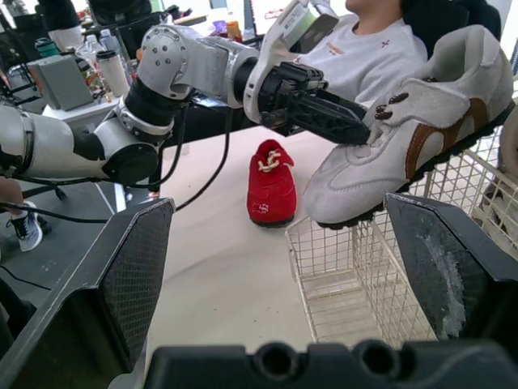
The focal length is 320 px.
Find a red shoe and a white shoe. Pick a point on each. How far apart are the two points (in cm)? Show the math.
Red shoe: at (272, 194), depth ~ 44.7 cm
White shoe: at (432, 117), depth ~ 19.2 cm
Gap across the image ~ 10.1 cm
Depth gap = 44.7 - 19.2 = 25.5 cm
Total distance = sqrt(gap across the image**2 + depth gap**2) = sqrt(10.1**2 + 25.5**2) = 27.4 cm
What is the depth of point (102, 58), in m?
1.06
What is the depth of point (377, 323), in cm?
31.4
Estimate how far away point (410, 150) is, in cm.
20.1
